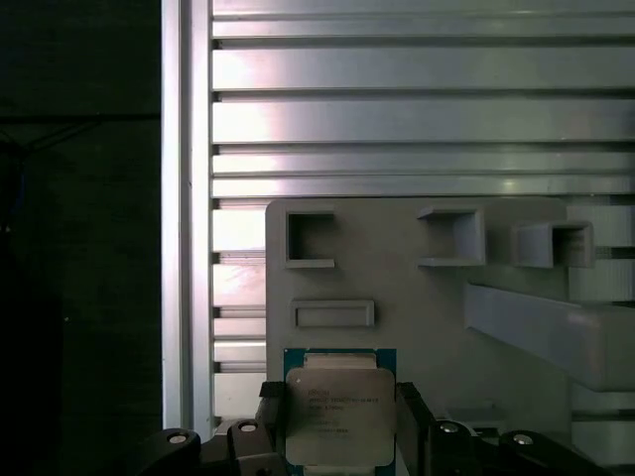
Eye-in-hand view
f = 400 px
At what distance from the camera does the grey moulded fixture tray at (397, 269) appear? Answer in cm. 28.1 centimetres
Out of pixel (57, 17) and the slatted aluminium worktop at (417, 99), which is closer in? the slatted aluminium worktop at (417, 99)
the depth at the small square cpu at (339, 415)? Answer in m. 0.147 metres
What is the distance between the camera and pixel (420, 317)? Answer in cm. 28.0 centimetres
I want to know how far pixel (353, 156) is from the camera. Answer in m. 0.291 metres
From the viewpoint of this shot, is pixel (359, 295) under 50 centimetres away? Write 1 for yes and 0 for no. 1
